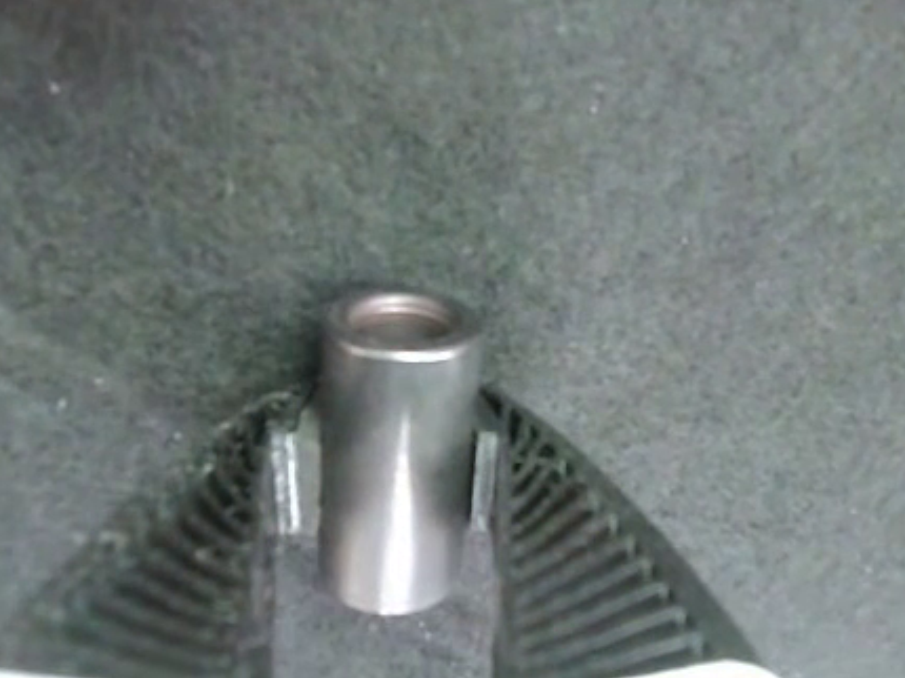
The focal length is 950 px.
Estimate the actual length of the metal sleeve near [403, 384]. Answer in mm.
approx. 39 millimetres
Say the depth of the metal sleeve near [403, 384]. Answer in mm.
approx. 108 millimetres
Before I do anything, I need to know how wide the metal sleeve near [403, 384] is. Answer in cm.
approx. 1.8 centimetres
